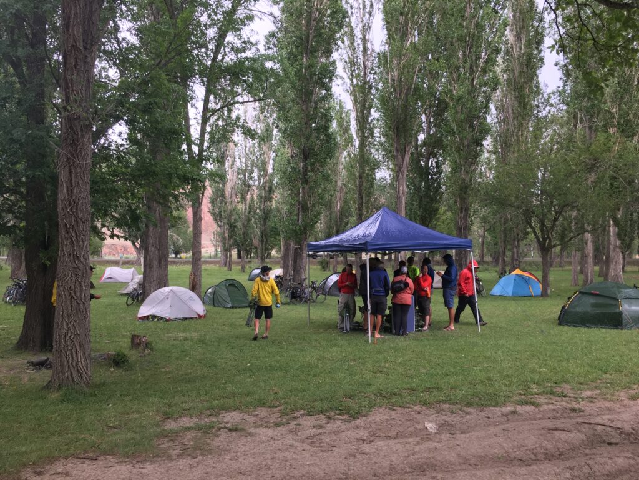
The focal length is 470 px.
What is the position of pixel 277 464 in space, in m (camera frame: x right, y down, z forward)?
(-0.35, 1.86, 3.86)

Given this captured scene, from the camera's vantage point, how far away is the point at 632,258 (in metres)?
60.3

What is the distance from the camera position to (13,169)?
7422 mm

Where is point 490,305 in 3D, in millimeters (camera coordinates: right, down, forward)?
(6159, 2345, 16781)

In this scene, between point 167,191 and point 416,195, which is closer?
point 167,191

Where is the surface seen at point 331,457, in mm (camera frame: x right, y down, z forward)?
(104, 1857, 3996)

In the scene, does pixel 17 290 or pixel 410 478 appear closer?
pixel 410 478

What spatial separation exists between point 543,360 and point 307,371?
385 centimetres

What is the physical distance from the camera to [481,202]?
21094 mm

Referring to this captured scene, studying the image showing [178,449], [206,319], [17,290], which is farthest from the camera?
[17,290]

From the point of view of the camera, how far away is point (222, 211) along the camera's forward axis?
42.5 m

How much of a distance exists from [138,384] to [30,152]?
4.01 m

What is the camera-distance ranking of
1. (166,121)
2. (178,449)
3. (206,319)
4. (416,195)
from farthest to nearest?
(416,195), (206,319), (166,121), (178,449)

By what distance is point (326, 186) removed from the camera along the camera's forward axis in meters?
20.4

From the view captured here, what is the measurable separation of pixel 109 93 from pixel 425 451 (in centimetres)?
674

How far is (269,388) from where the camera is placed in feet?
20.2

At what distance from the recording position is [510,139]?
2609cm

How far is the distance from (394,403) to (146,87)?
19.3 ft

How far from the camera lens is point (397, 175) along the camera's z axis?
2211 cm

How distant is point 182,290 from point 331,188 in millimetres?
17059

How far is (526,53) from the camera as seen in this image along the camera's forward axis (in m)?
23.0

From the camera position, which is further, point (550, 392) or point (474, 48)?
point (474, 48)

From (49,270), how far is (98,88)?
11.4 ft
